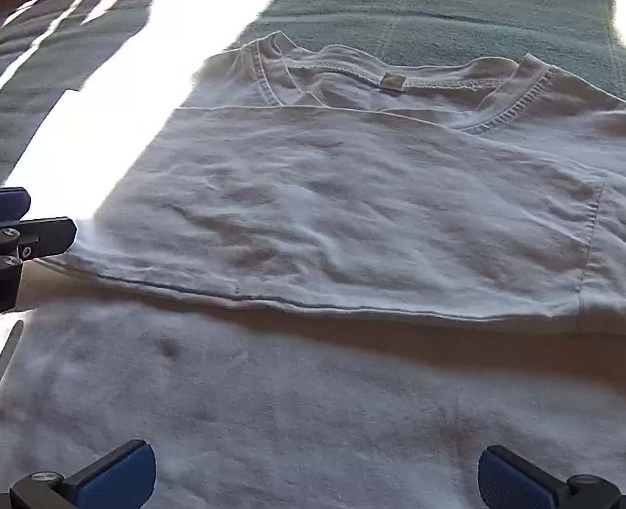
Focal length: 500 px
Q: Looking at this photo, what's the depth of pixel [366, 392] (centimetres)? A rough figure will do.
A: 18 centimetres
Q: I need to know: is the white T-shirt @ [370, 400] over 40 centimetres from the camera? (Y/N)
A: N
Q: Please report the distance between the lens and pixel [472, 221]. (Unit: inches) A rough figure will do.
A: 9 inches
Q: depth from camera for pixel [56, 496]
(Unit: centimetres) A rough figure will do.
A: 8 centimetres
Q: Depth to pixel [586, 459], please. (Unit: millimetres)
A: 150 millimetres
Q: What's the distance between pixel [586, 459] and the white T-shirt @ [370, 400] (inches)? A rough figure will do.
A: 3 inches
